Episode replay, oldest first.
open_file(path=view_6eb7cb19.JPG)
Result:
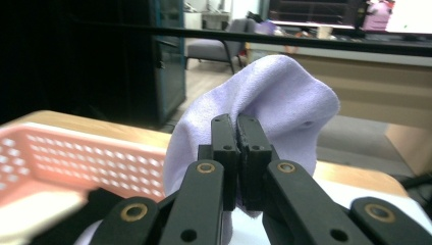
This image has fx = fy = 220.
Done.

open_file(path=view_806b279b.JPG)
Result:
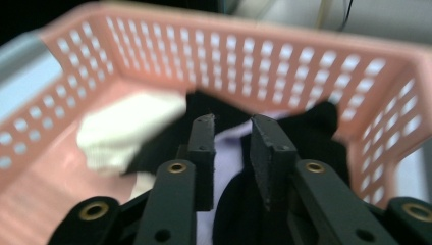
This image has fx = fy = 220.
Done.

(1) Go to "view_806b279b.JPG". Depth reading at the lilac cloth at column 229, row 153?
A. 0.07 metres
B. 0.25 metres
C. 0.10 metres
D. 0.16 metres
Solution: D.
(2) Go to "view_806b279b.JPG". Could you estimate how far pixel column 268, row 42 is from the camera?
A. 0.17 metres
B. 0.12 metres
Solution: A.
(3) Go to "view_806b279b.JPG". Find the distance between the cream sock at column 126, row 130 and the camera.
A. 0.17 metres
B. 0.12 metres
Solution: A.
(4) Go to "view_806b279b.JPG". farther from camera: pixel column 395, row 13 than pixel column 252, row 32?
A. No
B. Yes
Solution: B.
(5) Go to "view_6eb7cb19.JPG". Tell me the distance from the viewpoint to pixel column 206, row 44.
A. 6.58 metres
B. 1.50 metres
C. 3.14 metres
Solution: C.
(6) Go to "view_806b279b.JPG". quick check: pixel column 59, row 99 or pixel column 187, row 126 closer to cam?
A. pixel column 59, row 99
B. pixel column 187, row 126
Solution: B.
